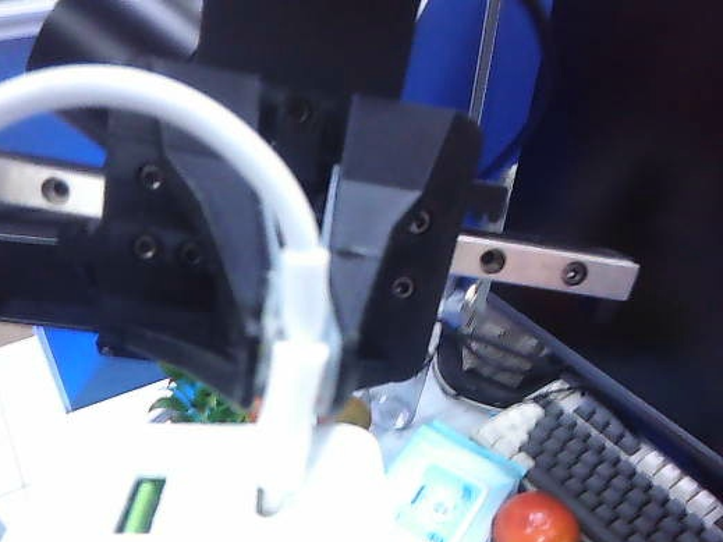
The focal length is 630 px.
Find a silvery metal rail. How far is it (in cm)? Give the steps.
Position in the image: (541, 265)
Endpoints: (541, 288), (548, 245)
Apparent span = √((548 − 541)² + (288 − 245)²) = 44 px
Actual span ≈ 1.2 cm
Distance = focal length × actual span ÷ apparent span = 630 × 1.2 ÷ 44 = 17.2 cm
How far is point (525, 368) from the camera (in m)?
0.760
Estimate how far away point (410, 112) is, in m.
0.135
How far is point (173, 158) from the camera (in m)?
0.124
